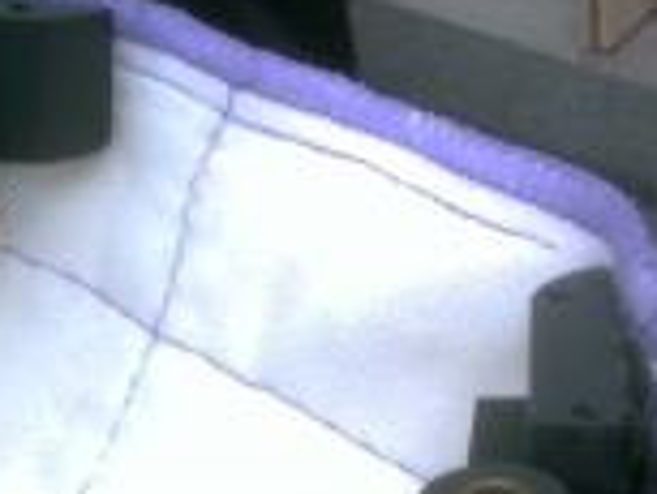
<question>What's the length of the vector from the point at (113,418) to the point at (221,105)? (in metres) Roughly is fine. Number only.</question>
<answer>0.06</answer>
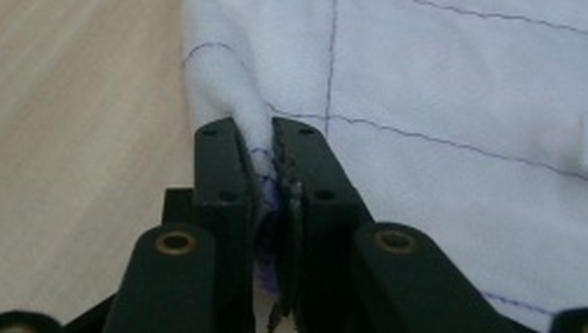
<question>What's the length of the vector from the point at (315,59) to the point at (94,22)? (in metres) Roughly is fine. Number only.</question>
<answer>0.06</answer>
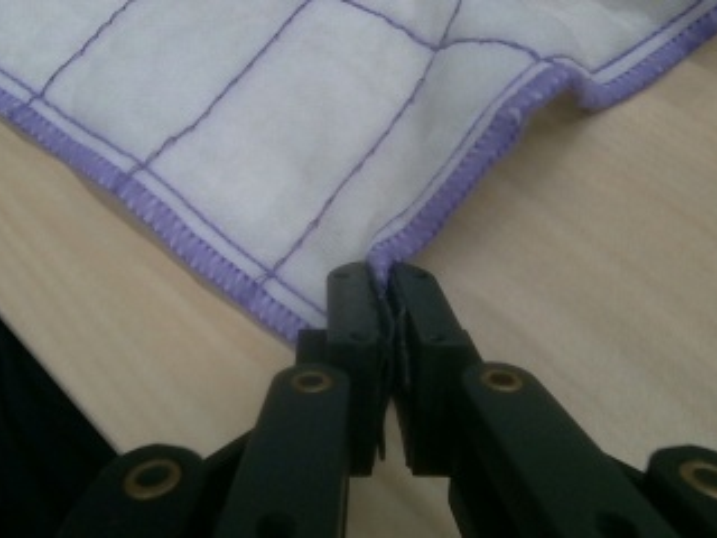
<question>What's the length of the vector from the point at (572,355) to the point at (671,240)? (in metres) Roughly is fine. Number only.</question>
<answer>0.04</answer>
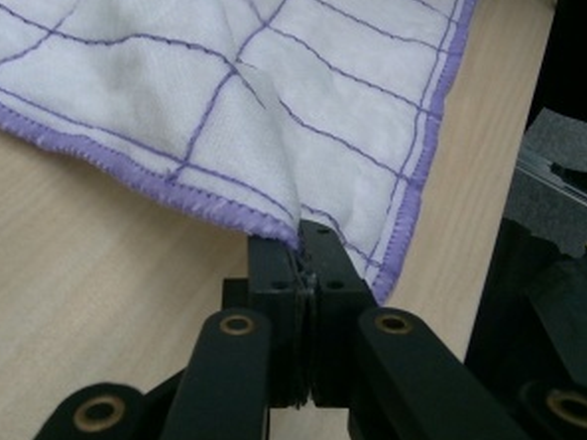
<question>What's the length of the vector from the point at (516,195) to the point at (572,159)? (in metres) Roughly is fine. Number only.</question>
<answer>0.24</answer>
